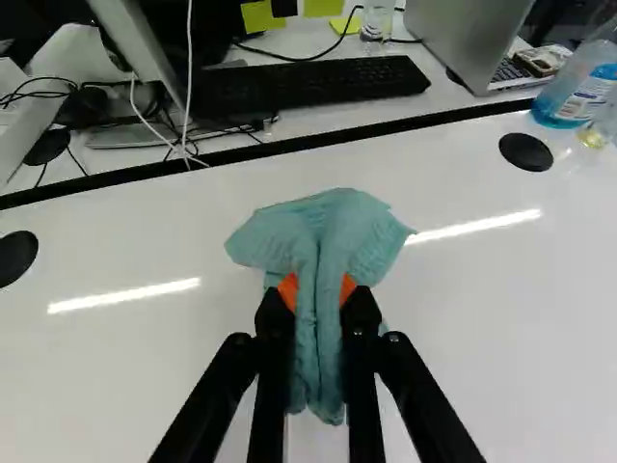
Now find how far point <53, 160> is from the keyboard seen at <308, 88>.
About 466 millimetres.
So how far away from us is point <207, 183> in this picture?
370 millimetres, roughly.
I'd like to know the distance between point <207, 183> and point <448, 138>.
My estimate is 422 millimetres.
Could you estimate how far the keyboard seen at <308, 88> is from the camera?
Estimated at 412 millimetres.
